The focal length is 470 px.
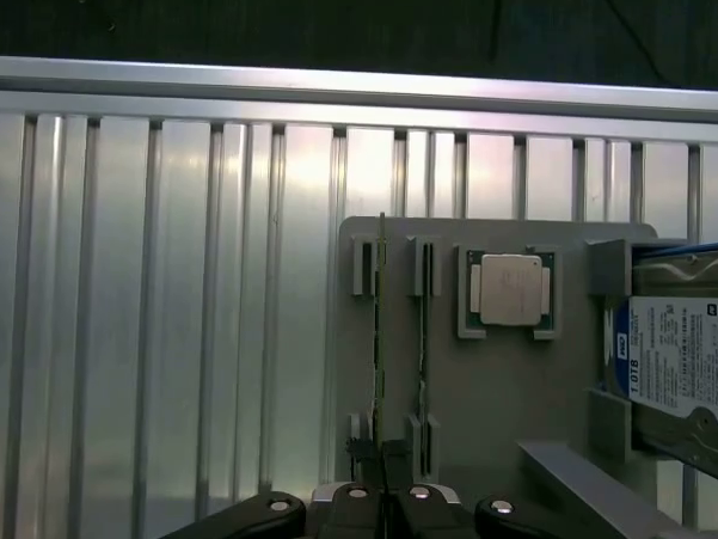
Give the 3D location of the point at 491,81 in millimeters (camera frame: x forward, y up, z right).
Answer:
(316, 125, 89)

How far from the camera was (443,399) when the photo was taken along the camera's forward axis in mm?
293

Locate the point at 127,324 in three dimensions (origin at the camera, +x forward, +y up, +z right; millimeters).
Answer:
(296, -35, -147)

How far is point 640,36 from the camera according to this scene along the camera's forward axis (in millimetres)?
1244

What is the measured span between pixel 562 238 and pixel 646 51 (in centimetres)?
125.5

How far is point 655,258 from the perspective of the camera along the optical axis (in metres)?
0.25

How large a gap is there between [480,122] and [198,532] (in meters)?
0.29

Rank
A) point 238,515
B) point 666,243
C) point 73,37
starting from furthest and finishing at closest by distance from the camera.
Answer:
point 73,37, point 666,243, point 238,515

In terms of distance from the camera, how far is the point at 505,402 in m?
0.29

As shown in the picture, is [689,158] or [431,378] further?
[689,158]

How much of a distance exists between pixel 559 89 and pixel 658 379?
194mm

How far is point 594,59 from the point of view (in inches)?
48.35

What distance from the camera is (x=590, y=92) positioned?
1.043ft

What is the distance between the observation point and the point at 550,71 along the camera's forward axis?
121.6cm

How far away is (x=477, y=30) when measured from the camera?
1210 millimetres

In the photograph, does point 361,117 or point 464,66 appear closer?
point 361,117

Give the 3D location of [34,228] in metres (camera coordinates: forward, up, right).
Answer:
(0.296, 0.026, -0.208)

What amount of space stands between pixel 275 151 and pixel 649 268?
23.3 cm

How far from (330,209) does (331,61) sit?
995 mm

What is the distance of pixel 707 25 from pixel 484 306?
1.46m

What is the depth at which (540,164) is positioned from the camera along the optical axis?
1.027ft

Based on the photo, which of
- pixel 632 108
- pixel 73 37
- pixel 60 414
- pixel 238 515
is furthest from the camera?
pixel 73 37

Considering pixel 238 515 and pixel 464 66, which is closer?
pixel 238 515
